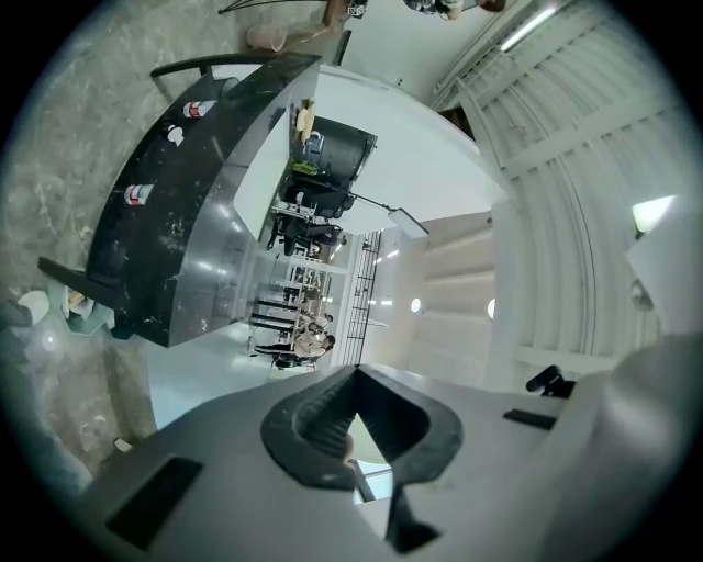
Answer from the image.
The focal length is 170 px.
what depth is point (408, 142) at
3.4 ft.
Between point (415, 355) and point (452, 173), which is nearer the lens?
The closer one is point (452, 173).
Which is closer to the camera if you compare point (366, 311) and point (232, 170)?
That's point (232, 170).
From the camera, how far is point (423, 276)?
Around 23.4 ft.
Tell me the distance from the viewpoint to point (378, 332).
Roughly 22.6 ft.
Work out how far point (232, 170) is from point (415, 355).
Just about 25.4 ft.
Distance of point (423, 276) relative to point (452, 173)?
About 20.9 ft.
